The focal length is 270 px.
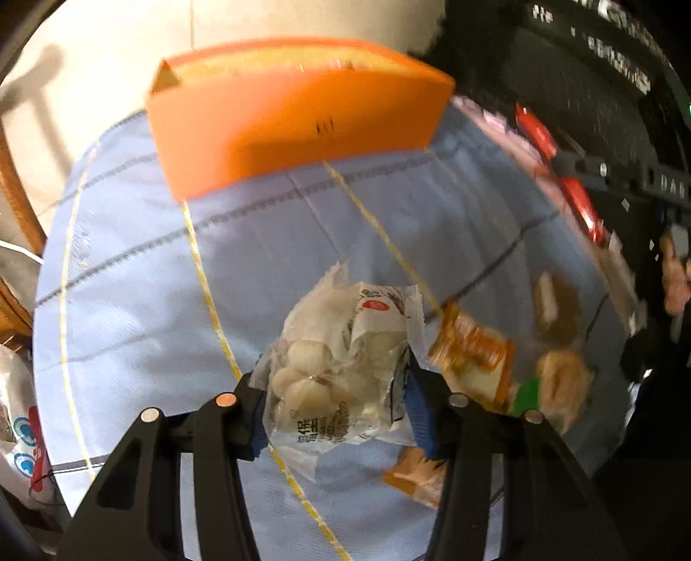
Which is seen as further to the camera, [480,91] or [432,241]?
[480,91]

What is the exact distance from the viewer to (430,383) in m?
0.091

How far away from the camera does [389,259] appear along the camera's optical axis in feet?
0.791

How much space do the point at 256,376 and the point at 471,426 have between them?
0.259ft

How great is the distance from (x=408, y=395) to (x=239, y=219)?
8.45 inches

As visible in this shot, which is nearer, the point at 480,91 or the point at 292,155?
the point at 292,155

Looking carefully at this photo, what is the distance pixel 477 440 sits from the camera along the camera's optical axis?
6.0cm

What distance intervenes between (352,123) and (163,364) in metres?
0.294

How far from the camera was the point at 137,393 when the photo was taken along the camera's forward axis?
14.0cm

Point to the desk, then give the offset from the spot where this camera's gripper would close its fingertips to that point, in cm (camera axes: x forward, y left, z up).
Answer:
[143, 276], offset (5.7, 17.5, 4.3)

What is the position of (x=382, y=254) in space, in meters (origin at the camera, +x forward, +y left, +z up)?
(0.243, -0.038, 0.030)

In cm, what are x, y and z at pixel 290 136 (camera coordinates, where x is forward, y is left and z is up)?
(23.3, 5.2, 15.1)

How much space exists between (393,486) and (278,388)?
125 millimetres

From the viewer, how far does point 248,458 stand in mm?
65

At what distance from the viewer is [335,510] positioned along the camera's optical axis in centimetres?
12.8

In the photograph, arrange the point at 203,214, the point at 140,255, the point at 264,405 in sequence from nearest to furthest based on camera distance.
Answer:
the point at 264,405
the point at 140,255
the point at 203,214

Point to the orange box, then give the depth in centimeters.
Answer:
(298, 125), 22.6 centimeters

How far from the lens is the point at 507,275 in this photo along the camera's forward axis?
265mm

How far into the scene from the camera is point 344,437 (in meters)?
0.096
